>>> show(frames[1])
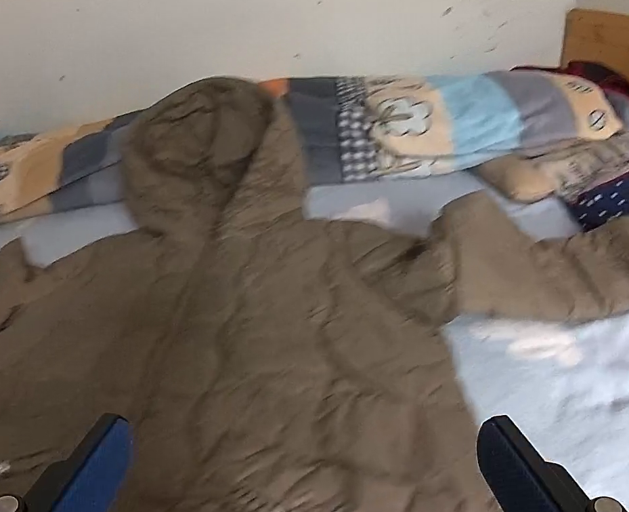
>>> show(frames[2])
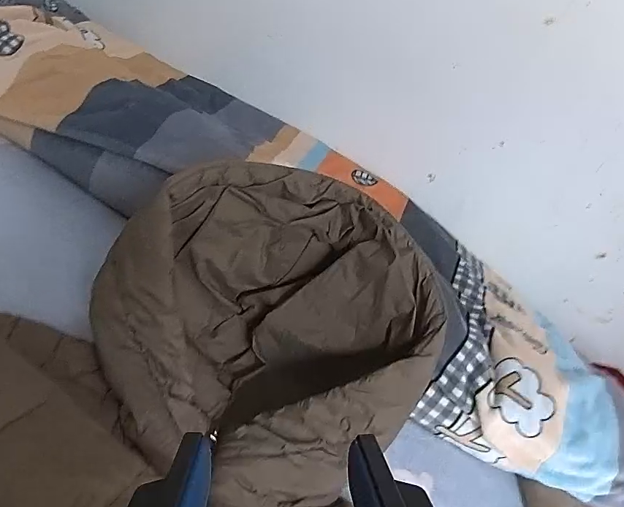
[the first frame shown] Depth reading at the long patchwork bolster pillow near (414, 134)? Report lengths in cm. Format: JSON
{"value_cm": 66.0}
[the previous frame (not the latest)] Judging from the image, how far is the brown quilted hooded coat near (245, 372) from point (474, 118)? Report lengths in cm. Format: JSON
{"value_cm": 55.8}
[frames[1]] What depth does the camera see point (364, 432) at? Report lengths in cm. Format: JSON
{"value_cm": 26.3}
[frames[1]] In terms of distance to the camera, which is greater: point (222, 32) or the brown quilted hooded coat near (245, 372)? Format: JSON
{"value": "point (222, 32)"}
